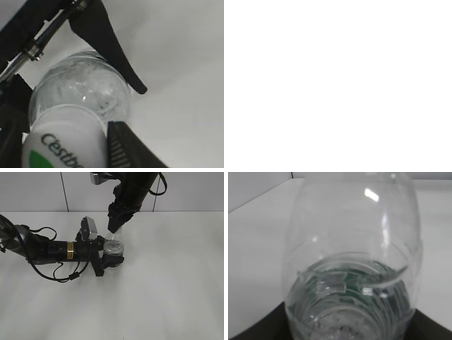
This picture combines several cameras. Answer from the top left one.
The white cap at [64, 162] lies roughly 0.7 centimeters from the fingertips.
